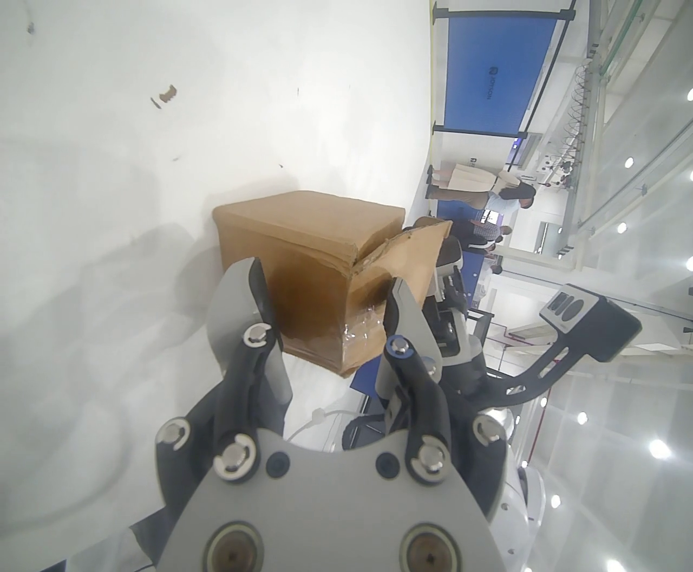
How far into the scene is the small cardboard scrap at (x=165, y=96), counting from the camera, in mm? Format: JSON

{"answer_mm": 95}

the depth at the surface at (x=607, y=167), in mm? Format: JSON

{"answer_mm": 4340}

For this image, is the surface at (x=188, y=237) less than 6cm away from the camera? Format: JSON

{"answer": false}

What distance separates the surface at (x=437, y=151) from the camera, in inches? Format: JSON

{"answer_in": 150}

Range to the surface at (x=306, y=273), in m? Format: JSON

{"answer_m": 0.12}

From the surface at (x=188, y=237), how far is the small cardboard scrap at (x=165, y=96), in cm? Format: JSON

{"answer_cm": 6}

